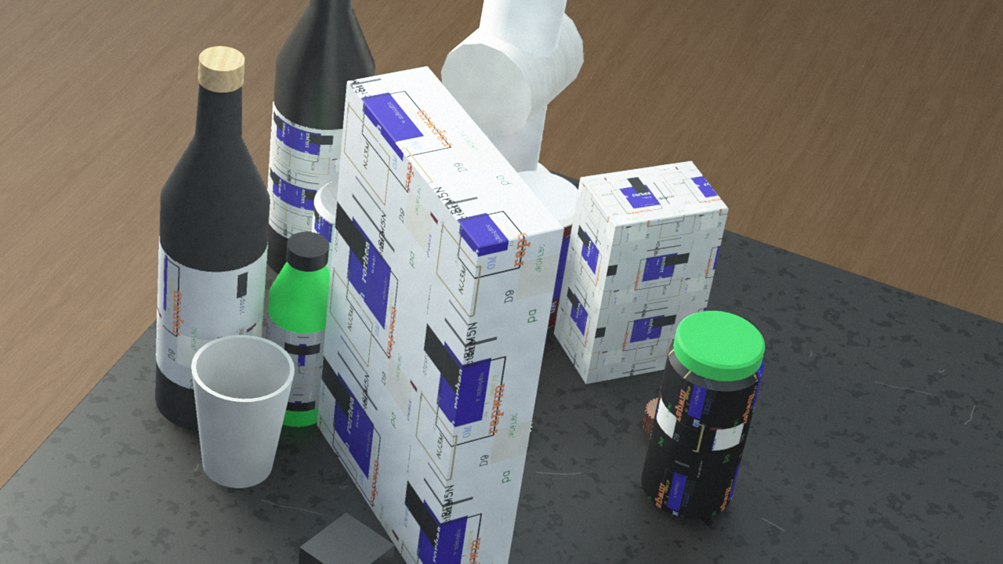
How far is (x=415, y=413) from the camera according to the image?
146.7cm

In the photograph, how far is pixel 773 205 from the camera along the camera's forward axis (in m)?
3.03

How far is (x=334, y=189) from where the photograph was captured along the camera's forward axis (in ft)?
5.47

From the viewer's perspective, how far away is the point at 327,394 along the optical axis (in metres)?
1.60

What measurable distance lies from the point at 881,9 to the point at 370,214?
217.2 cm

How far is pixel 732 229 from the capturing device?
2.97 meters

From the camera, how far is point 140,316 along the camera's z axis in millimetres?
2687

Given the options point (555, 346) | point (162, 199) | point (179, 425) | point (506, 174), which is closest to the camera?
point (506, 174)

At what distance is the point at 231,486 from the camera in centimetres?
157.7

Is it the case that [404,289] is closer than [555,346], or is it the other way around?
[404,289]

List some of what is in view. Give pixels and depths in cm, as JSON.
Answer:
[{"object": "jar", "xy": [703, 414], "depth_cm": 153.9}, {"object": "box", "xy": [433, 320], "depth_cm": 140.9}]

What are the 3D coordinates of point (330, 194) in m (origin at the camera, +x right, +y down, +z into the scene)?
(-0.129, -0.066, 1.662)

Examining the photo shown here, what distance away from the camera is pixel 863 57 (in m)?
3.37

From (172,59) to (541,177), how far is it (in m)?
1.51

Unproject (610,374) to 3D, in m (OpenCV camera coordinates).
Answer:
(0.085, 0.072, 1.716)

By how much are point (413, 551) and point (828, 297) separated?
0.49 metres

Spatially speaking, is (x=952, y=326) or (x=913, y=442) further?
(x=952, y=326)

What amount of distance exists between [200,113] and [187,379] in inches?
8.47
